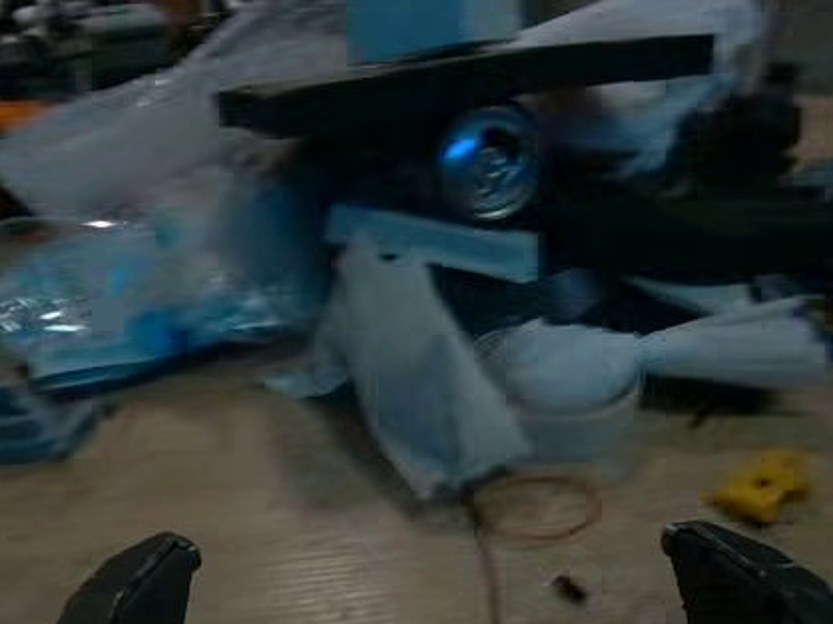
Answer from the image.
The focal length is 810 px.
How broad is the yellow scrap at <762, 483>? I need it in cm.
about 2 cm
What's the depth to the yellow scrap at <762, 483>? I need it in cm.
about 33 cm
